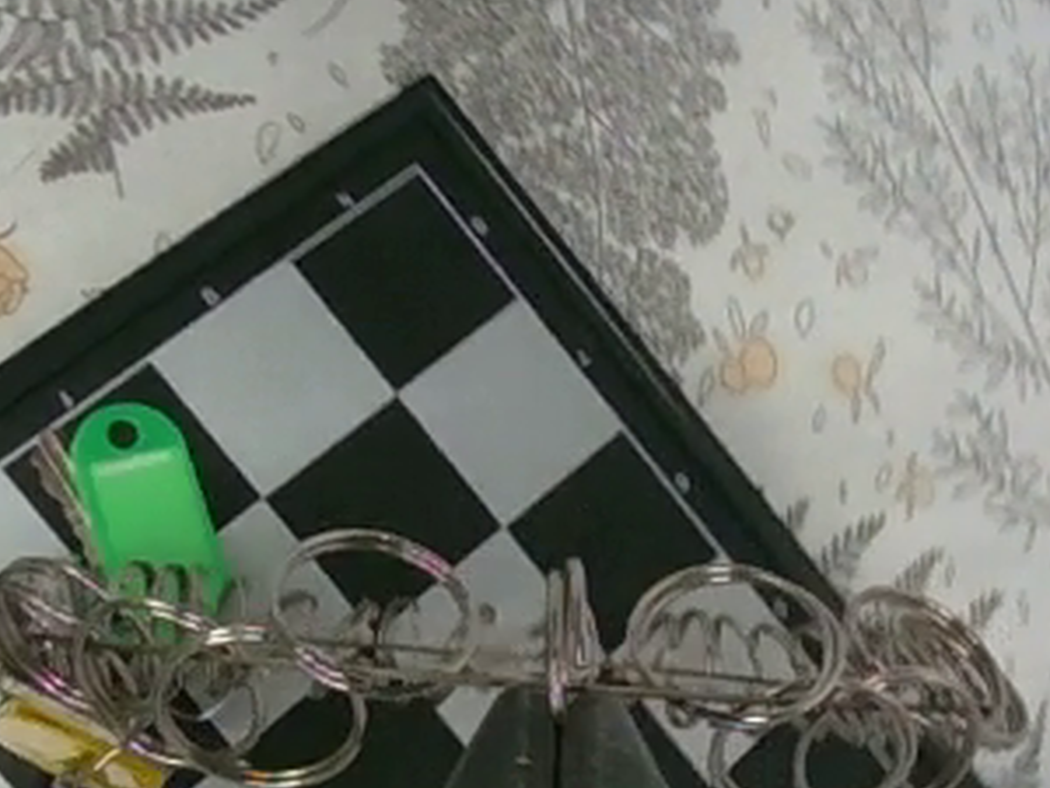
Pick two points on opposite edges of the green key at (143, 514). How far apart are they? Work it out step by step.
Physical span ~ 3.7 cm
Edge pixels: (107, 406), (165, 579)
Span in the image = sqrt((165 - 107)**2 + (579 - 406)**2) = 182 px
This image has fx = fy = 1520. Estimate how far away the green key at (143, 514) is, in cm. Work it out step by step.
Distance = focal length * physical span / span in the image = 1520 * 3.7 / 182 = 30.9 cm
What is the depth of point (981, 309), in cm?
39.0
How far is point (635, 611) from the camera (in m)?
0.325
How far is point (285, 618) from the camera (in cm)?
29.2
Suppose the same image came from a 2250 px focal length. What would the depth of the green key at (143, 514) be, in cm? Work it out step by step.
Distance = focal length * physical span / span in the image = 2250 * 3.7 / 182 = 45.7 cm
